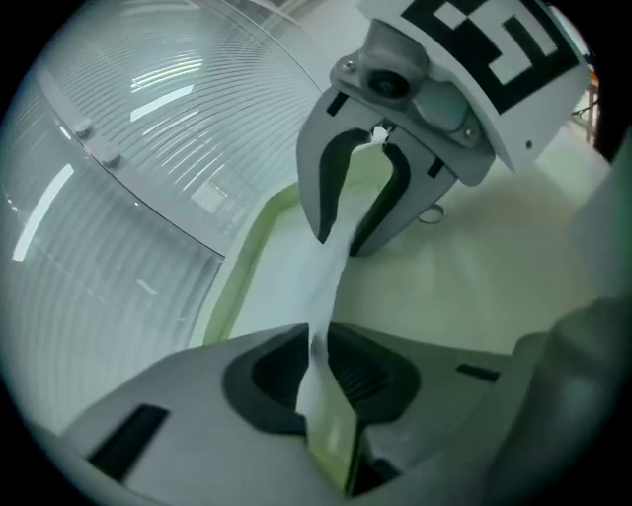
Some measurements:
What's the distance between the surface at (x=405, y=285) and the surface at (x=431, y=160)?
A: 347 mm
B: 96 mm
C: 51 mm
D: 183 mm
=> B: 96 mm
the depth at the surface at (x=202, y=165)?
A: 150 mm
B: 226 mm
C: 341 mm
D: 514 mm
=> B: 226 mm
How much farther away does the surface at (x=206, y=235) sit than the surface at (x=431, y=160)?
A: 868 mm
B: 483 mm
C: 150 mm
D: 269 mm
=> C: 150 mm
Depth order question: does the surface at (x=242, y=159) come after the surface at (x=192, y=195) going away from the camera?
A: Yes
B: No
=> A: Yes
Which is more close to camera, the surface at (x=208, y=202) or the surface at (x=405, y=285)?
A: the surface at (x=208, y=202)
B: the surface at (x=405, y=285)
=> B: the surface at (x=405, y=285)
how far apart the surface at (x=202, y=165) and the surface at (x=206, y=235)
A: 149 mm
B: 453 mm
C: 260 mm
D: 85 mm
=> A: 149 mm
